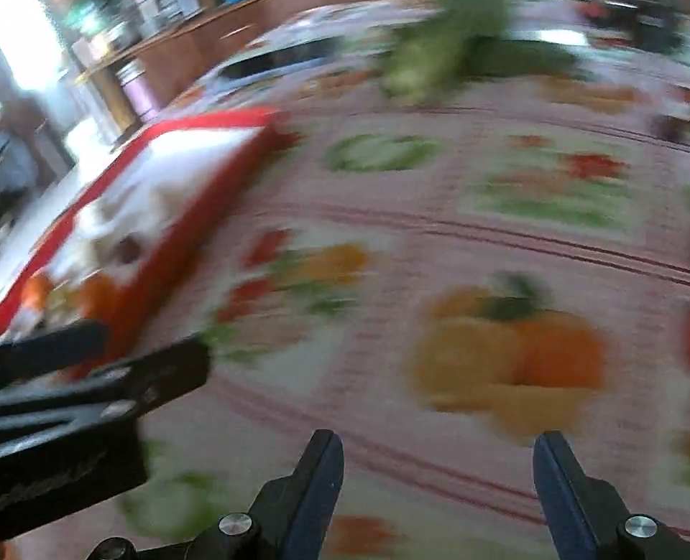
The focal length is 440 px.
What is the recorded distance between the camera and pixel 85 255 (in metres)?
0.309

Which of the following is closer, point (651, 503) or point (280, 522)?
point (280, 522)

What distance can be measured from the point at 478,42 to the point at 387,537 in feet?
1.277

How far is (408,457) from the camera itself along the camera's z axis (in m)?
0.158

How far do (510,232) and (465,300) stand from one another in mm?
47

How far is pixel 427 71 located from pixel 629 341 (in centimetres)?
24.2

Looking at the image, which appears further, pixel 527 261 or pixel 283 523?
pixel 527 261

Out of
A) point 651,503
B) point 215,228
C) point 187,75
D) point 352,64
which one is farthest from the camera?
point 187,75

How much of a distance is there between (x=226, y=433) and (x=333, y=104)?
0.291 metres

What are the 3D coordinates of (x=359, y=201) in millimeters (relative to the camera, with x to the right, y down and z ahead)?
(8, -48, 266)

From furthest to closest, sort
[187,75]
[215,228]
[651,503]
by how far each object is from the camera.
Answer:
[187,75] → [215,228] → [651,503]

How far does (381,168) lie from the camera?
28.1cm

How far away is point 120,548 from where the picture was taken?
0.223ft

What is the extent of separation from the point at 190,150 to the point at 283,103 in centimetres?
10.1

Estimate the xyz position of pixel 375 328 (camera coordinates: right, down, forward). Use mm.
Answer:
(14, 22, 203)

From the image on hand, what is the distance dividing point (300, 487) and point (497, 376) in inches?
4.24

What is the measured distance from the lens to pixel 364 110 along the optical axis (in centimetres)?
34.5

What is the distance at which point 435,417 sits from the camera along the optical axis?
16.5 cm

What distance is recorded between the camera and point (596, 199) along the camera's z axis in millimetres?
210

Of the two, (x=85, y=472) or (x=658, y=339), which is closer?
(x=85, y=472)

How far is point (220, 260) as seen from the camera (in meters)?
0.275

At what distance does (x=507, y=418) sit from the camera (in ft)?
0.507

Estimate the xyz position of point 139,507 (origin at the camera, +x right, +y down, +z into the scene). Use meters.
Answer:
(-0.107, 0.106, 0.181)
